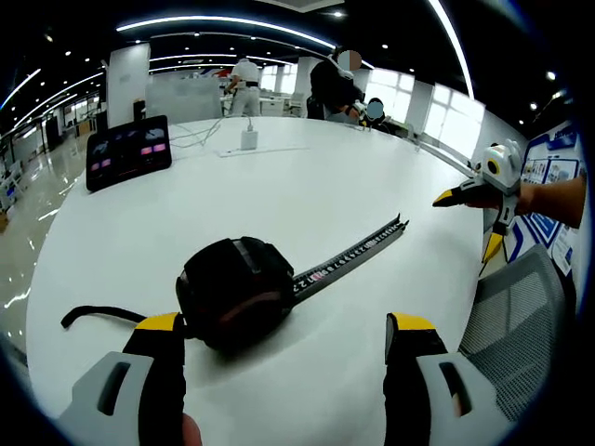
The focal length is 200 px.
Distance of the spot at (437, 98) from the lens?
324.7cm.
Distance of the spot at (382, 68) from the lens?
396.3cm.
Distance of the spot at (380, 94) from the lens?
445.1cm.
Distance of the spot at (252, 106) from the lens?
227.9cm.
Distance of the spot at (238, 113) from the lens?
228.2cm.
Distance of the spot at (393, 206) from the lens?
37.9cm.
